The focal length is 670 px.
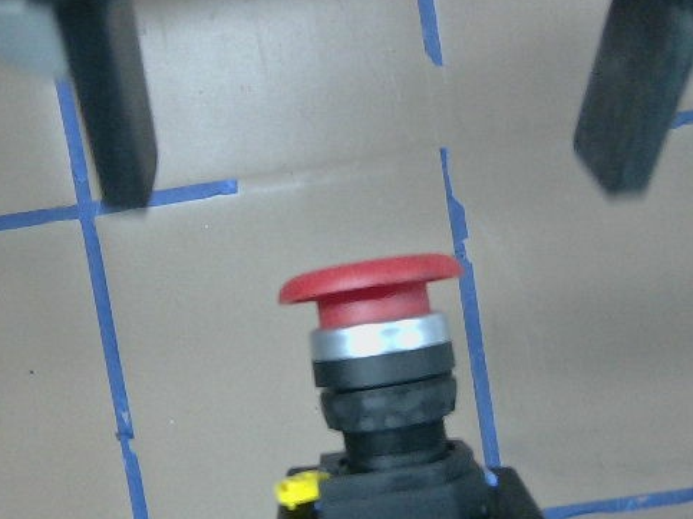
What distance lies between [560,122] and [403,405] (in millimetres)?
331

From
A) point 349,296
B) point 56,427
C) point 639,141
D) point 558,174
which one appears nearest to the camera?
point 639,141

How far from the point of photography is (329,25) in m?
0.425

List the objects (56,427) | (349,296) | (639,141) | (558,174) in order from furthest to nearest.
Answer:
(56,427), (558,174), (349,296), (639,141)

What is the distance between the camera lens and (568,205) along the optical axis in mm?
423

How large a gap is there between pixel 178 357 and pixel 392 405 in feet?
1.090

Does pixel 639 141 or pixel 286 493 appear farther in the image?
pixel 286 493

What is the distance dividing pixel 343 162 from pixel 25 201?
21.2 centimetres

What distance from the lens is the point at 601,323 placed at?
16.77 inches

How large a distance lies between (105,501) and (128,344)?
0.357ft

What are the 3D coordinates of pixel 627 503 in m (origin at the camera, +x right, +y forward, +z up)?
(0.183, 0.431, -0.160)

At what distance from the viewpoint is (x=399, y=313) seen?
14.0 cm

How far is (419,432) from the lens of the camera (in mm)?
138

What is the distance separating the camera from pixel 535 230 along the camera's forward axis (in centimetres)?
42.5

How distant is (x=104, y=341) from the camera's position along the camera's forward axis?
1.462 ft

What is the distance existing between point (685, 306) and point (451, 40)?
0.225 meters

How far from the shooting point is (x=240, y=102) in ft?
1.414

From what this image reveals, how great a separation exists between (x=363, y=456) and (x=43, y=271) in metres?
0.370

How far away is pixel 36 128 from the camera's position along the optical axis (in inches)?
17.30

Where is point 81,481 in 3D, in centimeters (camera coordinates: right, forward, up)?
(-18.0, 45.2, -15.0)

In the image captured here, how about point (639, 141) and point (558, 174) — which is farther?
point (558, 174)

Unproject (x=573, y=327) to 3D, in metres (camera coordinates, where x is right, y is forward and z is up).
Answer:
(0.146, 0.427, -0.044)

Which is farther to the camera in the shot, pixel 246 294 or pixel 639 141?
pixel 246 294
